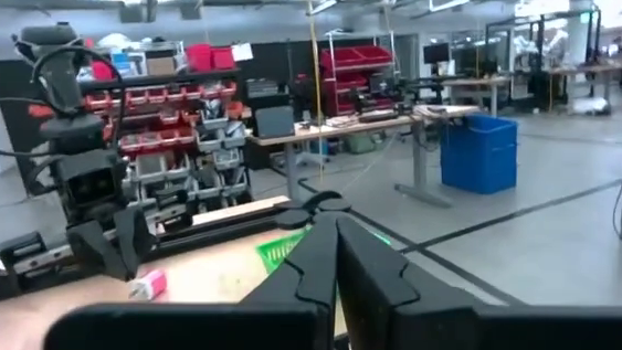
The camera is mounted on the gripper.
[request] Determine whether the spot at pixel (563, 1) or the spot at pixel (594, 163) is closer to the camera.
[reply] The spot at pixel (594, 163)
